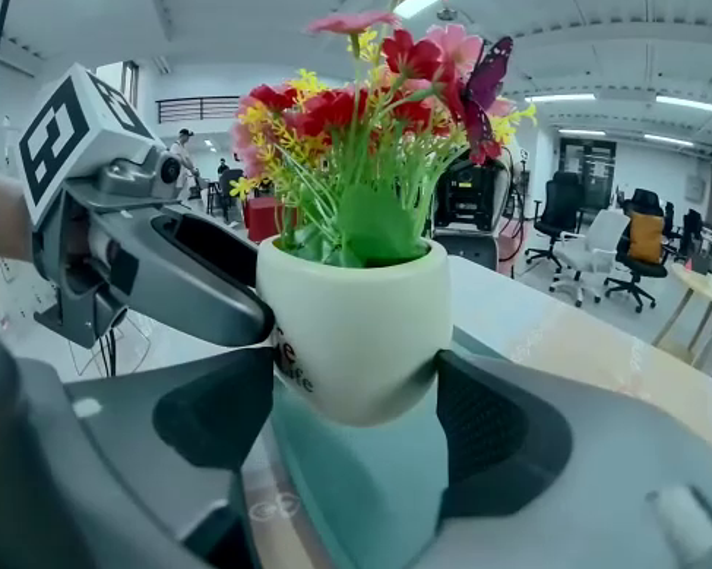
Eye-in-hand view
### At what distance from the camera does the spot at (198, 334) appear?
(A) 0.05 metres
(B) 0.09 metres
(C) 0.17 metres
B

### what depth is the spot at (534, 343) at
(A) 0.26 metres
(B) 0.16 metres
A

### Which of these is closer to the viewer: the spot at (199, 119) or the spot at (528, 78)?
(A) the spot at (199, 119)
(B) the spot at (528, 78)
B

